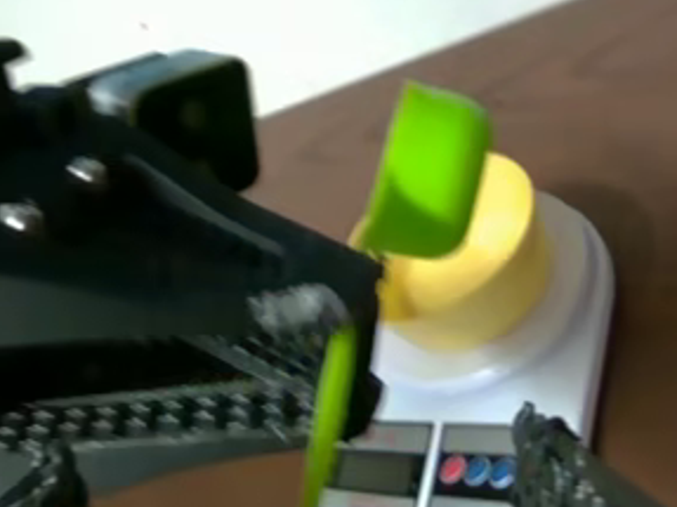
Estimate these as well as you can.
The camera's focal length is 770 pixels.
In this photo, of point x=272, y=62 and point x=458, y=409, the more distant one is point x=272, y=62.
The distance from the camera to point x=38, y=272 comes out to 12cm.
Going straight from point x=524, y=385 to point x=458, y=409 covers 4cm.
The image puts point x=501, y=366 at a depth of 41cm.
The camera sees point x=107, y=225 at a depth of 15cm.
